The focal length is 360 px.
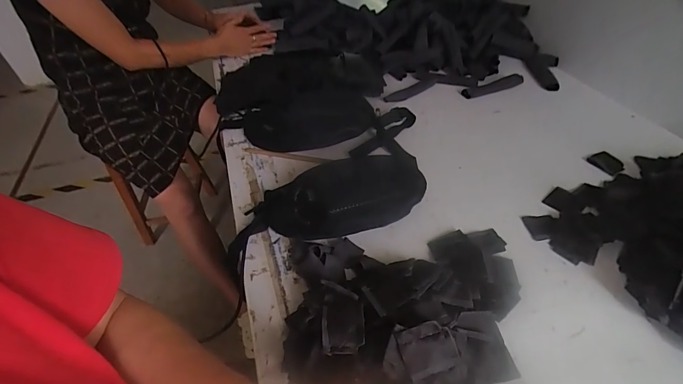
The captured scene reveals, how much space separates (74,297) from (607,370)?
0.534 m

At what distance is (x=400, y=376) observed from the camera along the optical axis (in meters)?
0.370

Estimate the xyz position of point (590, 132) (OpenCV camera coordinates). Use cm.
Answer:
(57.0, -13.7, 82.0)

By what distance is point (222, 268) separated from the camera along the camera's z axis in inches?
45.56

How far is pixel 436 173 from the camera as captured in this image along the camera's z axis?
84.4 centimetres

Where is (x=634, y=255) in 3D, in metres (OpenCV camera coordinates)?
(0.408, 0.089, 0.500)

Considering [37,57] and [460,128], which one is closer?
[460,128]

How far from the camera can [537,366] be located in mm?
420

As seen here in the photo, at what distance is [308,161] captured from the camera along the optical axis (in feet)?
2.394

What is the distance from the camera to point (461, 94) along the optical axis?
34.13 inches

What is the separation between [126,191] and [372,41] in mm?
1121

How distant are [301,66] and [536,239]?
2.466 ft

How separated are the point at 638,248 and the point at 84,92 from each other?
1.361m

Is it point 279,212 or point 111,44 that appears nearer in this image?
point 279,212

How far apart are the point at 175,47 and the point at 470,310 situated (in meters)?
1.248

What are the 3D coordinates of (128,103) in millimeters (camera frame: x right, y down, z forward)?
(-664, -276, 1118)

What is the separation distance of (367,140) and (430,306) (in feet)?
1.418

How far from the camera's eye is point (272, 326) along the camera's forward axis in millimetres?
473

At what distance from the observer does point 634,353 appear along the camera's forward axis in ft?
1.380

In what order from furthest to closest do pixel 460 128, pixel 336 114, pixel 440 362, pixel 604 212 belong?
1. pixel 460 128
2. pixel 336 114
3. pixel 604 212
4. pixel 440 362

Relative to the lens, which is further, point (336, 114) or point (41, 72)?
point (41, 72)

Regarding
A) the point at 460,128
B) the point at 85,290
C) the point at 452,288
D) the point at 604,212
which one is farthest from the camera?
the point at 460,128

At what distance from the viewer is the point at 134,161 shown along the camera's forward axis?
3.627 ft
